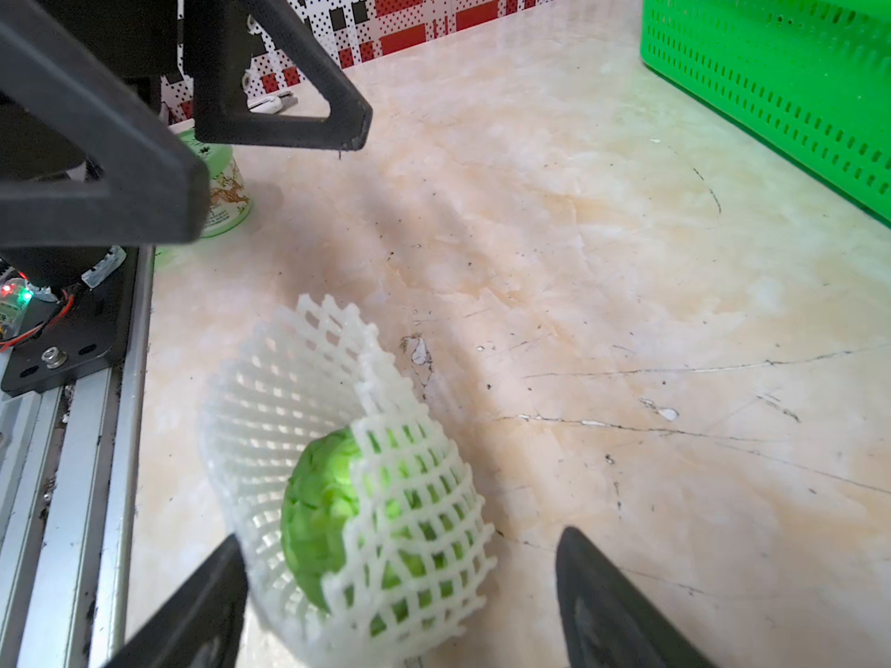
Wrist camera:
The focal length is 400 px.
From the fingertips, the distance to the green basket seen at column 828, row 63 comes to 0.329 meters.
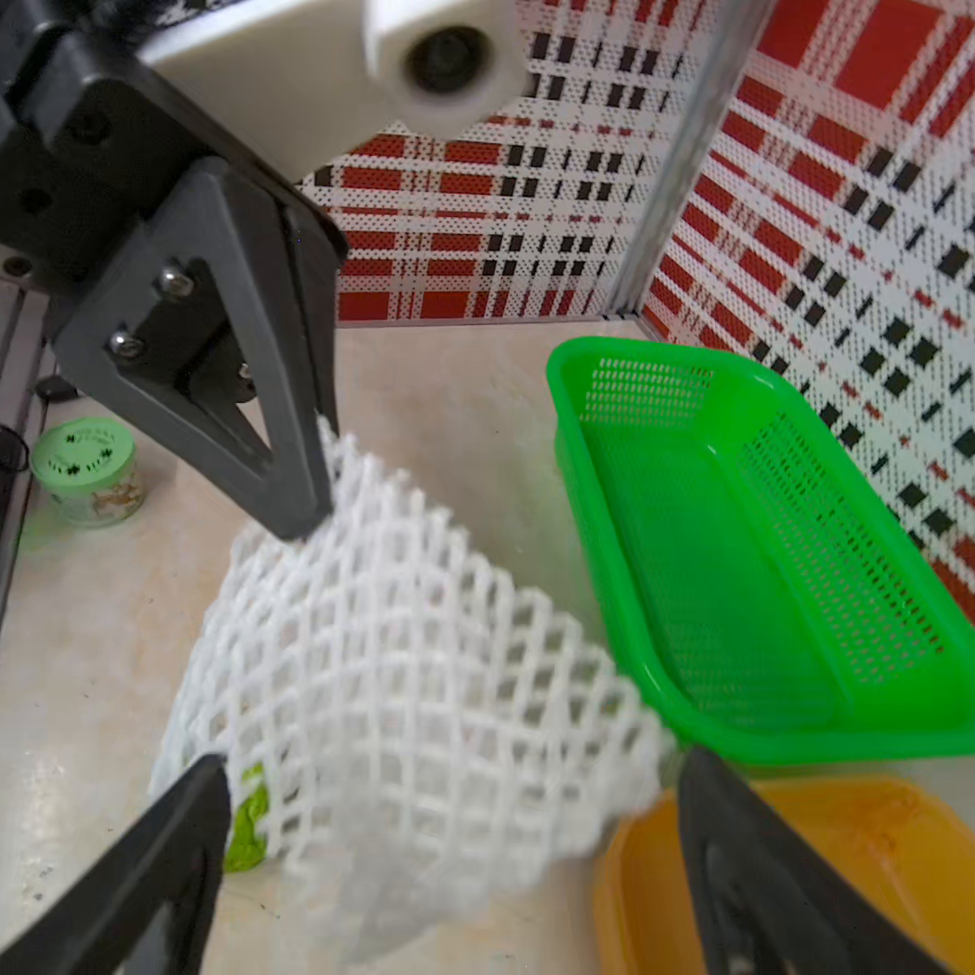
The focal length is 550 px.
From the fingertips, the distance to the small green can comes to 0.421 meters.
